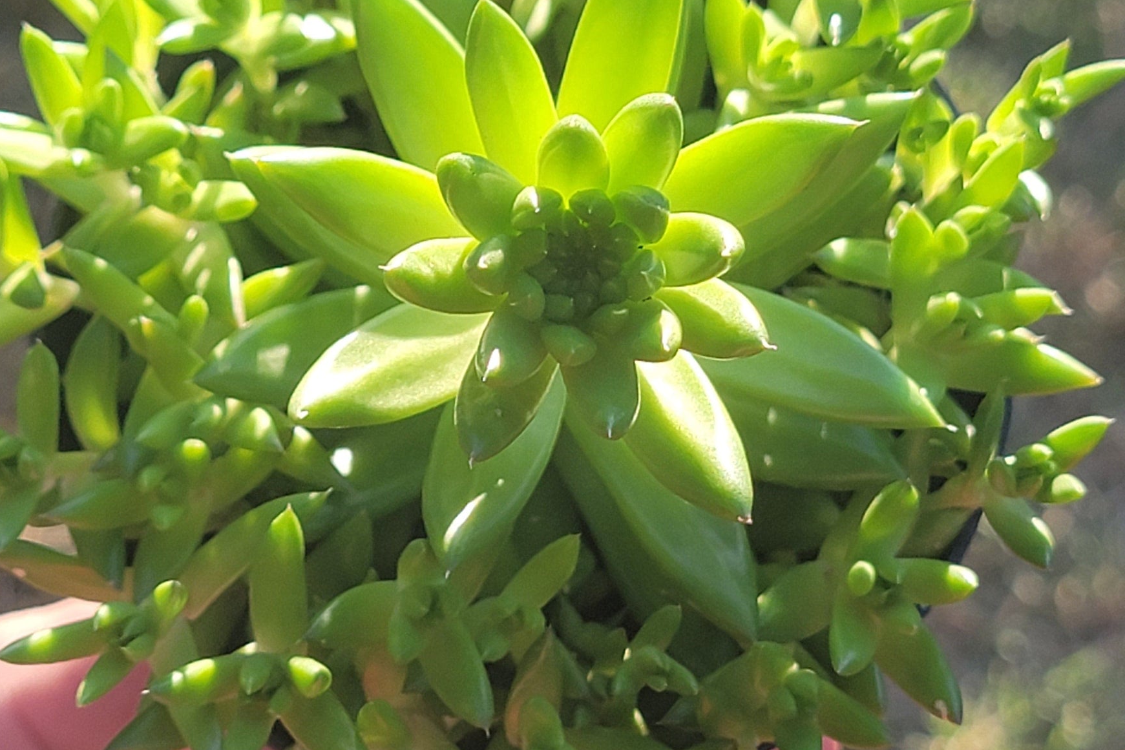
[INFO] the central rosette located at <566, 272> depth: 15.1 centimeters.
